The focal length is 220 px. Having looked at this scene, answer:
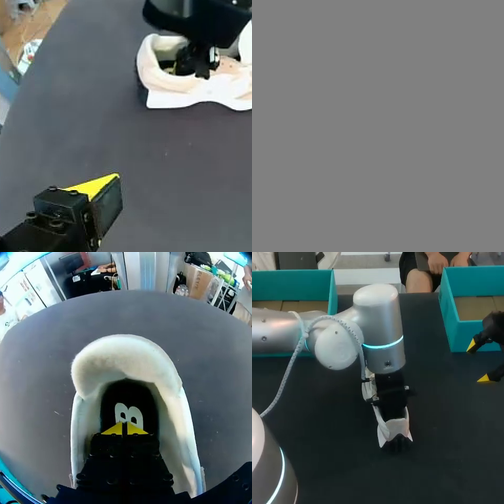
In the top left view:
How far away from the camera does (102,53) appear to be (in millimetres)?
442

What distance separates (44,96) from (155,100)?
0.234 meters

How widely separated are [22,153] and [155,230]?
0.916ft

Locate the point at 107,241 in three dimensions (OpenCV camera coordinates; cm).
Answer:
(-4.2, 18.0, 32.0)

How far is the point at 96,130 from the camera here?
38.5cm

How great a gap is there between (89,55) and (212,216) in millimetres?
381

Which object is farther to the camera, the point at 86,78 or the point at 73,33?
the point at 73,33

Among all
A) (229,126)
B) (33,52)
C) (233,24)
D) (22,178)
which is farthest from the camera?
(33,52)

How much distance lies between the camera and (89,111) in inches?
15.76

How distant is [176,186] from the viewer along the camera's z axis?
325mm

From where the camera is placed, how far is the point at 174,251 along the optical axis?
292 mm

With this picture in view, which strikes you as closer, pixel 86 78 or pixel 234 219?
pixel 234 219

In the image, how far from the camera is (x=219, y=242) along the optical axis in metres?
0.281

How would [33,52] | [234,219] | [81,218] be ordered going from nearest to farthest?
[81,218]
[234,219]
[33,52]

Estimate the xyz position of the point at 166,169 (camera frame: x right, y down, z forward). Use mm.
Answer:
(60, 68, 337)

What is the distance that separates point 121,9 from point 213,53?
1.104 ft

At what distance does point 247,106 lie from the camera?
1.068 ft

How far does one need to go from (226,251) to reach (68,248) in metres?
0.299

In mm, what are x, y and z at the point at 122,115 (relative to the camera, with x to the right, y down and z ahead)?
(-6, -19, 384)

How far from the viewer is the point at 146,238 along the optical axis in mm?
308

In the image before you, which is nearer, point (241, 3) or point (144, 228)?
point (241, 3)

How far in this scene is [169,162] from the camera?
34.0 centimetres

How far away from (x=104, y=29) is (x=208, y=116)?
0.303 m
